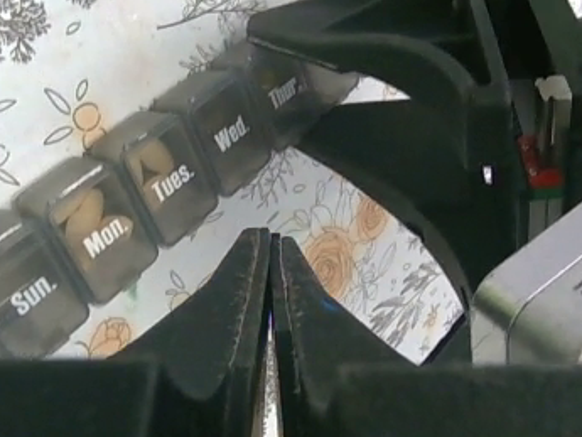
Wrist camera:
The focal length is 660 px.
**Which one is deeper in the image, the surface at (184, 250) or the surface at (34, 183)?**
the surface at (184, 250)

**What's the depth to the surface at (363, 218) (mm)?**
331 millimetres

**What's the range from the camera to the surface at (211, 70) (mm)?**
233 millimetres

**Is the surface at (177, 324) more remote from the camera than the surface at (525, 208)? Return a boolean.**
false

